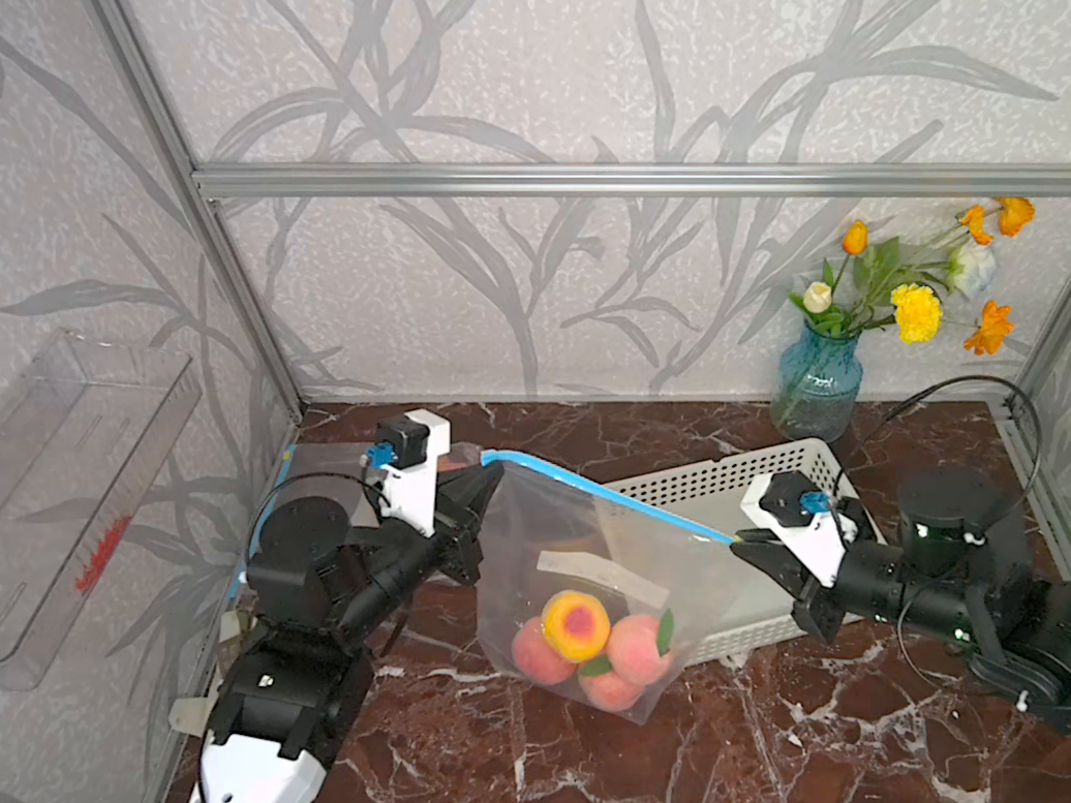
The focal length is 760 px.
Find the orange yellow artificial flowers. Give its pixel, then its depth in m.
(901, 289), 0.950 m
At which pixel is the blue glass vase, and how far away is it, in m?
(821, 377), 1.109 m
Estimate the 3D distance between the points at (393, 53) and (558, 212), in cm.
26.9
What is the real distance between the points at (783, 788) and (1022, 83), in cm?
86.2
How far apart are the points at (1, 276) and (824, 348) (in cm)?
95.5
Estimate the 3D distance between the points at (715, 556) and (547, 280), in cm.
60.5
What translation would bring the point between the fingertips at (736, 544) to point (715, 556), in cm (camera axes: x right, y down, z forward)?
-1.7, 1.1, 0.4
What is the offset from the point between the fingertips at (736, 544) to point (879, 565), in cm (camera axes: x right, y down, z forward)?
8.7, 0.5, -10.2
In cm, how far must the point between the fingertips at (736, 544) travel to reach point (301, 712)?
35.5
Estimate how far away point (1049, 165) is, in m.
0.965
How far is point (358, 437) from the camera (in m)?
1.189
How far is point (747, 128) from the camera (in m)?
0.936
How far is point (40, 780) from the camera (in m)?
0.746
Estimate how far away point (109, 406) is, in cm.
83.9
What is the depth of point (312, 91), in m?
0.894
